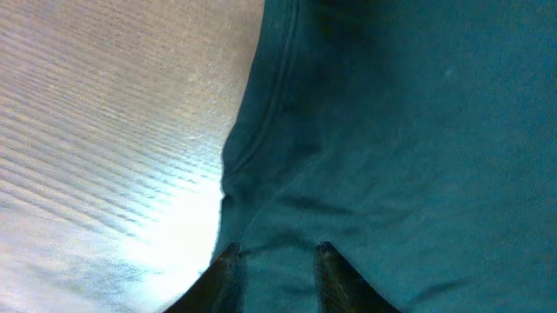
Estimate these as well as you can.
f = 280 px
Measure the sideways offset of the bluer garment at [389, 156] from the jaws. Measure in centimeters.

7.7 cm right

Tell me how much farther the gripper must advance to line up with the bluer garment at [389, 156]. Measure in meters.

approx. 0.108 m

